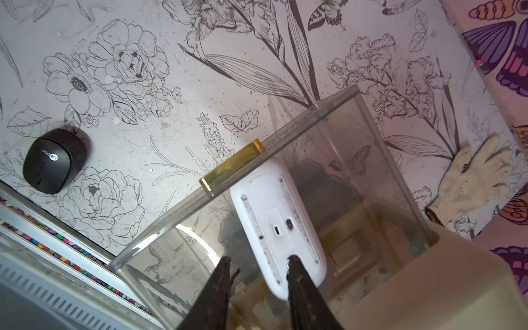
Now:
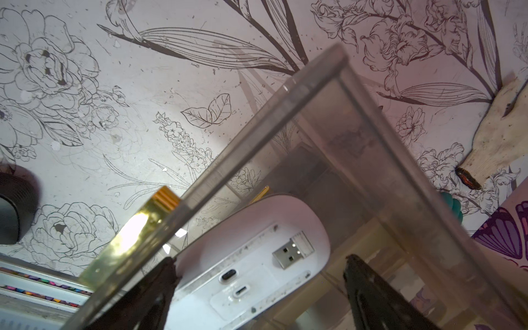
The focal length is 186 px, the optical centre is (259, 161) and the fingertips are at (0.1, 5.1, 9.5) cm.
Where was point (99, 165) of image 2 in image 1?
[145, 143]
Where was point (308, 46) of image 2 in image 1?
[322, 90]
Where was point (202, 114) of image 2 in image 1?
[235, 121]
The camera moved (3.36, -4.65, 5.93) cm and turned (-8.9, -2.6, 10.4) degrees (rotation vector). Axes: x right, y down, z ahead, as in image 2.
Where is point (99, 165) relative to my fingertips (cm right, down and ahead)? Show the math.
Match in image 1: (145, 143)
Lens distortion: small
With the camera's turn undone = (145, 143) rotated by (8.9, 2.6, -10.4) degrees = (150, 134)
Disparity in x = 150 − 99 = 51 px
Pixels from centre = 150 − 259 = -109 px
Depth = (focal length × move right − pixels from centre × move ahead) ÷ disparity = (186 × 3.36 − (-109) × 5.93) ÷ 51 = (624.96 − (-646.37)) ÷ 51 = 1271.33 ÷ 51 = 24.9 cm
Right of the camera = (x − centre x) × depth ÷ focal length = (99 − 259) × 24.9 ÷ 186 = -21.4 cm
Down from the camera = (y − centre y) × depth ÷ focal length = (165 − 161) × 24.9 ÷ 186 = 0.5 cm
Offset = (right, down, depth) − fingertips = (-21.4, 0.5, 24.9) − (0.1, 5.1, 9.5) = (-21.5, -4.6, 15.4) cm
Between the fingers? no
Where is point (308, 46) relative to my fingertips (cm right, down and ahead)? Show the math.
Match in image 1: (322, 90)
Lens distortion: small
With the camera's turn undone = (322, 90) rotated by (8.9, 2.6, -10.4) degrees = (319, 41)
Disparity in x = 319 − 308 = 11 px
Pixels from centre = 319 − 259 = 60 px
Depth = (focal length × move right − pixels from centre × move ahead) ÷ disparity = (186 × 3.36 − 60 × 5.93) ÷ 11 = (624.96 − 355.8) ÷ 11 = 269.16 ÷ 11 = 24.5 cm
Right of the camera ≈ 6.5 cm
Down from the camera ≈ -14.2 cm
Offset = (right, down, depth) − fingertips = (6.5, -14.2, 24.5) − (0.1, 5.1, 9.5) = (6.4, -19.3, 15.0) cm
Between the fingers? no
